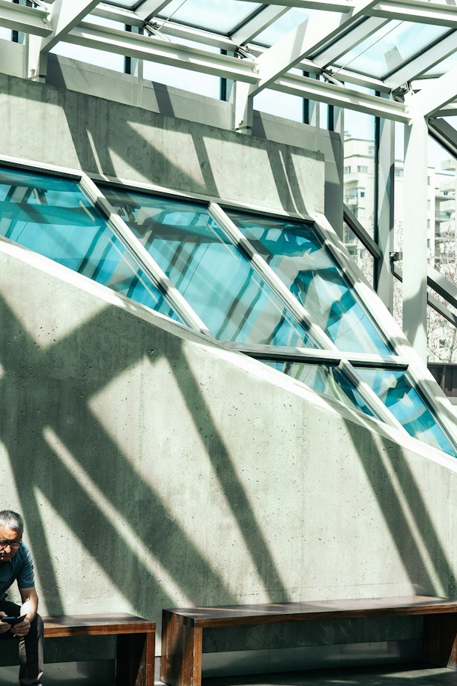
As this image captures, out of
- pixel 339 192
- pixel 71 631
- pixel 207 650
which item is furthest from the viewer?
pixel 339 192

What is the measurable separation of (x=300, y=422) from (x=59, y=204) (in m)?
2.78

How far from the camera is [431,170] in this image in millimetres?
15258

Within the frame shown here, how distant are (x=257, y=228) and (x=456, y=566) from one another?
149 inches

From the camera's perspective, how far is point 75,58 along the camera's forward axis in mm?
10927

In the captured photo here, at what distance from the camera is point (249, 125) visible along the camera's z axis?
12148mm

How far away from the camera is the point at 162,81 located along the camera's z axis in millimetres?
11961

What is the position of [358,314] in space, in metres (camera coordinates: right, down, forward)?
(1.32, -0.30, 11.46)

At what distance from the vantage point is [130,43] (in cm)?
1105

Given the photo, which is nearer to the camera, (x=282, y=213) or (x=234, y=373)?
(x=234, y=373)

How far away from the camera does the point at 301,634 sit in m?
8.80

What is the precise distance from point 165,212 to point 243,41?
112 inches

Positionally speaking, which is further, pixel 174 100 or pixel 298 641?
pixel 174 100

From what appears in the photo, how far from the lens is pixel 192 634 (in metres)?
7.76

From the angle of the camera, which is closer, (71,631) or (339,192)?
(71,631)

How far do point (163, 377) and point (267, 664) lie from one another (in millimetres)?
2356

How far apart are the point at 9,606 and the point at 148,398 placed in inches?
75.2

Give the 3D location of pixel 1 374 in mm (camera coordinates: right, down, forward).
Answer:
(-1541, 217, 7563)

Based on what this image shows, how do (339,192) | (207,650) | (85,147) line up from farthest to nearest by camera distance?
(339,192), (85,147), (207,650)

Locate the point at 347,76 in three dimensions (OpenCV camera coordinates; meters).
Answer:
(1.39, -3.13, 13.12)

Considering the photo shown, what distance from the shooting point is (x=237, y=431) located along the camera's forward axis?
8512 mm

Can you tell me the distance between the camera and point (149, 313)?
329 inches

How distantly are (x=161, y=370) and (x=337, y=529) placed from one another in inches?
79.0
